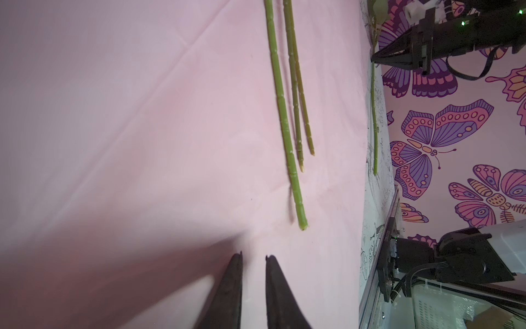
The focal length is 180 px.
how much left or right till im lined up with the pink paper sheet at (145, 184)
Left 1.5 inches.
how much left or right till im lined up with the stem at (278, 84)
Right 0.8 inches.
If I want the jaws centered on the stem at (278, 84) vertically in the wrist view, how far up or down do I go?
Up 2.9 inches.
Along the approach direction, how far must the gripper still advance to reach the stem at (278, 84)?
3.0 inches.
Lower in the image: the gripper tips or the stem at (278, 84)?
The gripper tips.
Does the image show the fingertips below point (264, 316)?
No.
